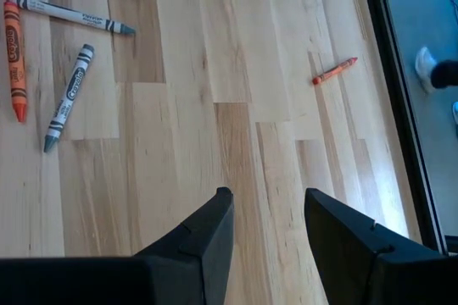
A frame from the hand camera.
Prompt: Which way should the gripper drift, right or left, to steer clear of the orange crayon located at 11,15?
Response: Right.

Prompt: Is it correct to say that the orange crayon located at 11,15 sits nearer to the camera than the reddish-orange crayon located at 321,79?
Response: Yes.

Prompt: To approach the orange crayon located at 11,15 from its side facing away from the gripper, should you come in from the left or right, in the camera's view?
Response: Left.

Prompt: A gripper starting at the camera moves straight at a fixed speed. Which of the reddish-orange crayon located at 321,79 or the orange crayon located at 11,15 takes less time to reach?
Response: The orange crayon.

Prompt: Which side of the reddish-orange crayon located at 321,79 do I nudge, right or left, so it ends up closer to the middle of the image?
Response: Right.

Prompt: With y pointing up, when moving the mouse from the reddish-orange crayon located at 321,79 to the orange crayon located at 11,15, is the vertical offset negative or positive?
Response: Positive.

